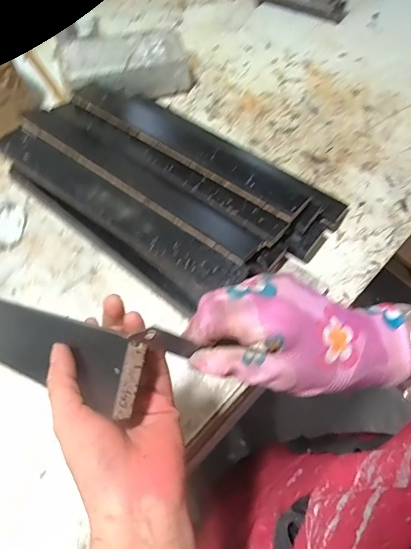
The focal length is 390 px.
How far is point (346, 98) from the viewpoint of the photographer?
679 mm

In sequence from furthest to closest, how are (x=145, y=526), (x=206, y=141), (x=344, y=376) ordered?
1. (x=206, y=141)
2. (x=344, y=376)
3. (x=145, y=526)

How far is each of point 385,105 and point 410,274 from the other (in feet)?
3.185

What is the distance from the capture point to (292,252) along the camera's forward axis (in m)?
0.526

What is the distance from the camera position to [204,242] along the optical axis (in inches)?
18.42

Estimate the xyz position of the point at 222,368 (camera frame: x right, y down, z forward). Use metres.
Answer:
(0.011, 0.058, 0.242)

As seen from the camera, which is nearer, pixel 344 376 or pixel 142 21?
pixel 344 376

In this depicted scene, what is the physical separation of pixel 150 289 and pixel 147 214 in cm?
9.4

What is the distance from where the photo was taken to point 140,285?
50.2 cm

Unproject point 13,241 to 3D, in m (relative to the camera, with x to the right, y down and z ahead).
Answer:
(-0.263, -0.045, 0.539)

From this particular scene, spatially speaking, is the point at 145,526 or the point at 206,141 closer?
the point at 145,526

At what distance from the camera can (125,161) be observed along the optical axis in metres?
0.545

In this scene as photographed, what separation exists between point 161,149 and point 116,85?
170 mm

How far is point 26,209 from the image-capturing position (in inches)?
22.35

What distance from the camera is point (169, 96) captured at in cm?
69.4

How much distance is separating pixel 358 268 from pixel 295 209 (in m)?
0.122

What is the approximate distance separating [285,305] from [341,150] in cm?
48.9

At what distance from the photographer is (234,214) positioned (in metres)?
0.492

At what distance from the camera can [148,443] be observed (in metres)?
0.240

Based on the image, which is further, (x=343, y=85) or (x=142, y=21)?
(x=142, y=21)

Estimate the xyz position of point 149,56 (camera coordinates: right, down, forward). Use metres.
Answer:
(-0.093, -0.358, 0.650)

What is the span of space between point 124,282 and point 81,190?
12.9 cm

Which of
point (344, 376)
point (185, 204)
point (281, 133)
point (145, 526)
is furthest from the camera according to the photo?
point (281, 133)
